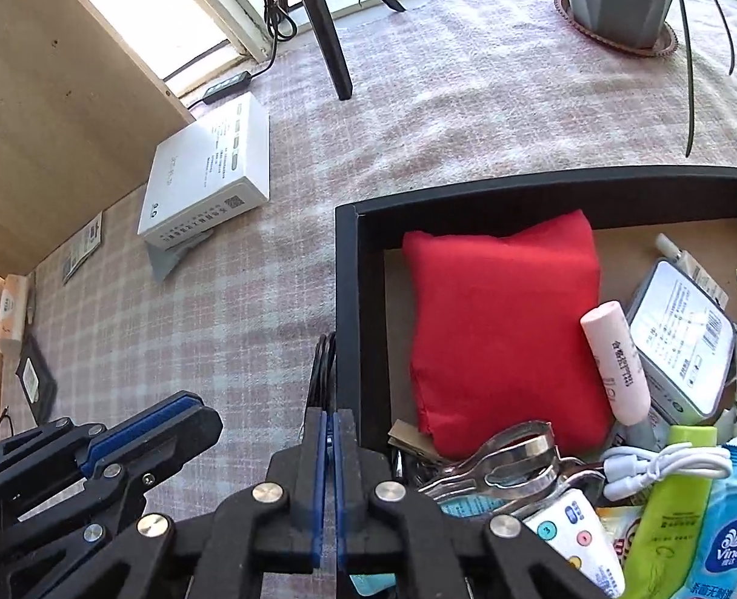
the depth at the red pouch?
Answer:
Roughly 14.6 cm.
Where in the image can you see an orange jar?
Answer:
Not in view.
The surface at 285,321 or the box wall at 350,306: which one is farther away from the camera?
Answer:
The surface at 285,321.
In this image, is the surface at 96,213 over 20 cm away from the camera? Write 1 for yes and 0 for no.
Answer:
1
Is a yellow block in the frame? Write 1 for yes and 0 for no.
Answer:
0
Estimate the distance from the camera to the surface at 391,222.
Answer:
Roughly 18.6 cm.
